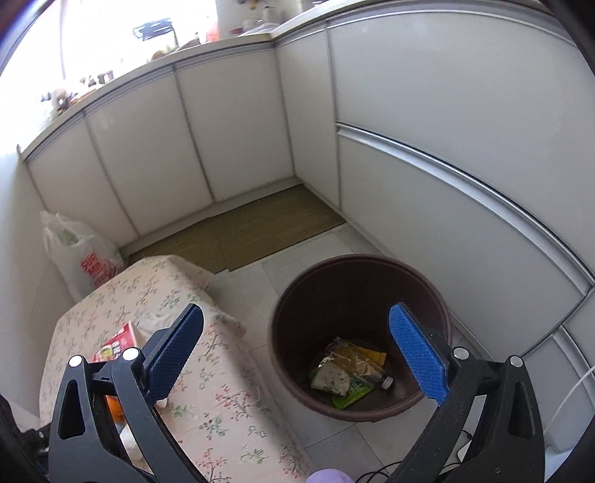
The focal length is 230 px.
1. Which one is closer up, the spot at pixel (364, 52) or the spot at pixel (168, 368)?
spot at pixel (168, 368)
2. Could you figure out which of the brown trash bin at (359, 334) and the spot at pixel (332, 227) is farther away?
spot at pixel (332, 227)
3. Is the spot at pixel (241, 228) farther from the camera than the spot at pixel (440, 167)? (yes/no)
Yes.
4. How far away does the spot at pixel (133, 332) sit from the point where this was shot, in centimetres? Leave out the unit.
25.6
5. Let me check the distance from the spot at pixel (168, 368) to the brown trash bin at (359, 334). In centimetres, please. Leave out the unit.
51.6
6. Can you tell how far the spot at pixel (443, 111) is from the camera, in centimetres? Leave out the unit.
28.5
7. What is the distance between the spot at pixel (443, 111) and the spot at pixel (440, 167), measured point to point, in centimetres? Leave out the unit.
11.0
